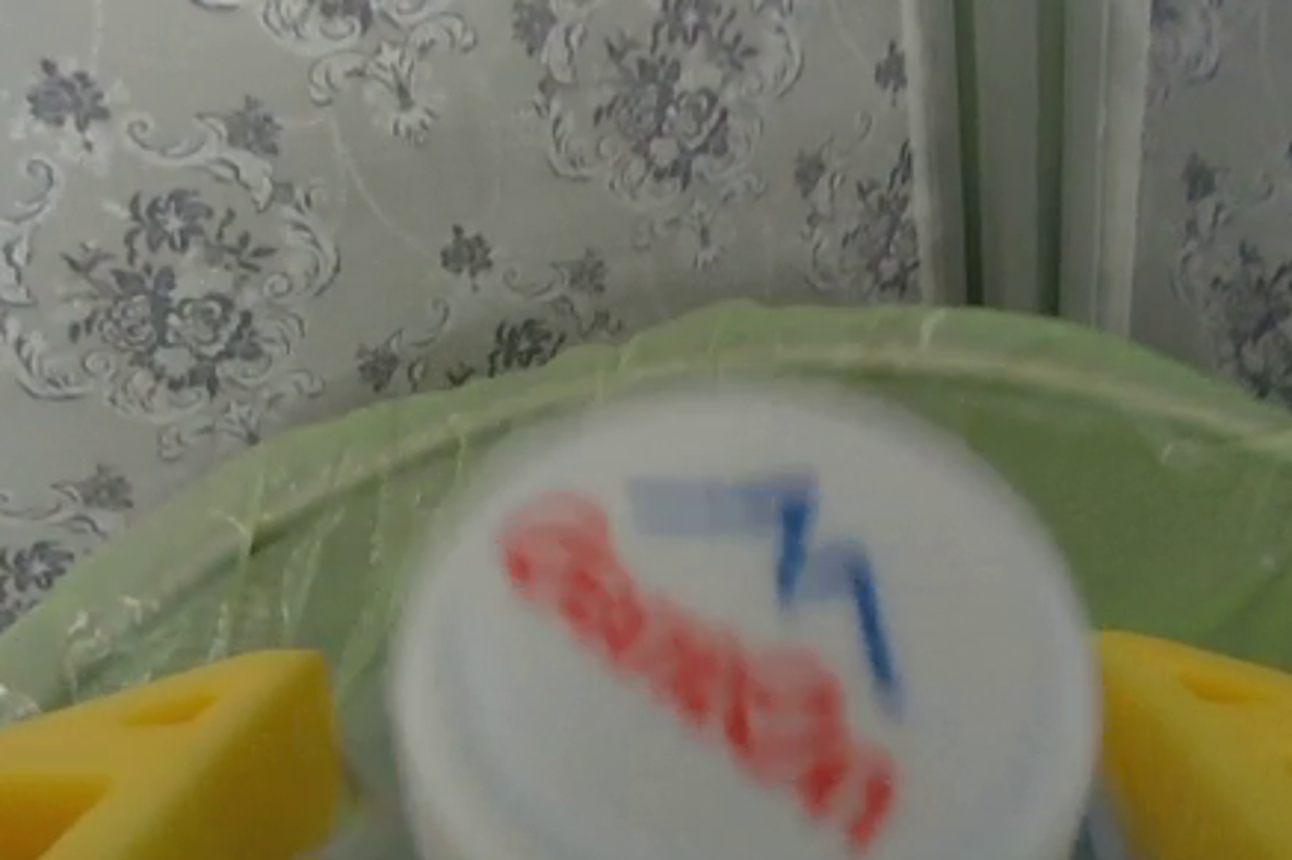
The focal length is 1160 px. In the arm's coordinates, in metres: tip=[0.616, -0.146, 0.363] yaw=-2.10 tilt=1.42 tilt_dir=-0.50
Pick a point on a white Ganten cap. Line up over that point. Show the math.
White Ganten cap: pixel (746, 675)
Spot straight below the gripper: (694, 698)
Gap right in the image: about 0.005 m
Gap up in the image: about -0.003 m
Image right, in the arm's axes = (cos(yaw), sin(yaw)) = (cos(-2.10), sin(-2.10)) = (-0.505, -0.863)
Image up, in the arm's axes = (-sin(yaw), cos(yaw)) = (0.863, -0.505)
Move = gap right * image right + gap up * image up = 0.005 * (-0.505, -0.863) + (-0.003) * (0.863, -0.505) = (-0.005, -0.003) m
Goal = tip + move = (0.616, -0.146) + (-0.005, -0.003) = (0.611, -0.149) m
Distance to move = sqrt((-0.005)^2 + (-0.003)^2) = 0.006 m
Lined up already (within 0.02 m)? 0.006 < 0.02, so yes
